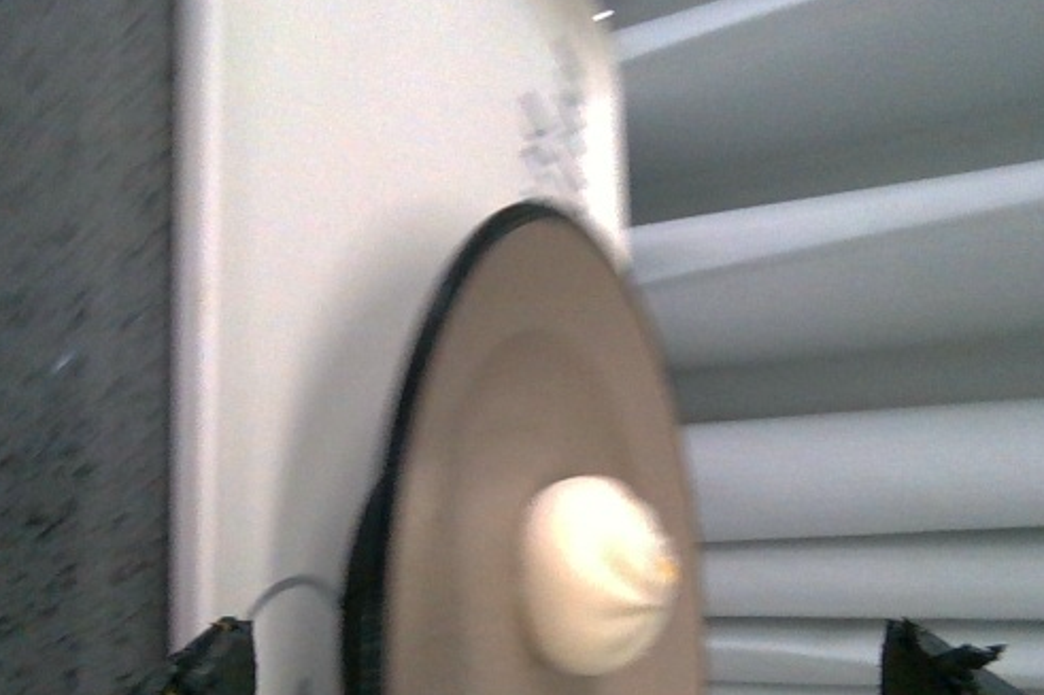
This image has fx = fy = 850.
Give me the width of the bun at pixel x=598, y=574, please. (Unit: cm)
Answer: around 4.7 centimeters
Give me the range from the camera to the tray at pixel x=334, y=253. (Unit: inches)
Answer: around 8.7 inches
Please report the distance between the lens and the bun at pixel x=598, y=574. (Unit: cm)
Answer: around 23.4 centimeters
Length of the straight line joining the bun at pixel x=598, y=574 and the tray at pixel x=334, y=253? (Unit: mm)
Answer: around 111 millimeters
